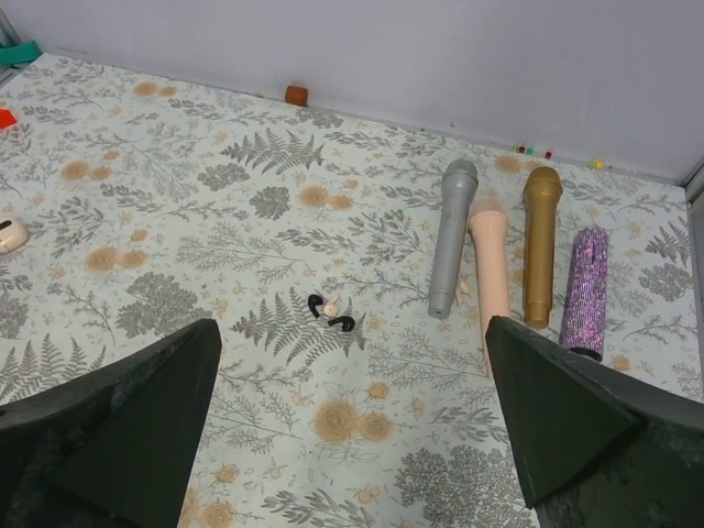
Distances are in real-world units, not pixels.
- line length point column 469, row 435 to point column 426, row 288: 17.8 cm.
- viewer distance to point column 683, row 420: 6.7 cm.
- point column 518, row 147 z distance from camera: 73.8 cm.
- true distance point column 457, row 232 to point column 582, row 243: 15.5 cm.
- depth to point column 582, row 243: 58.6 cm.
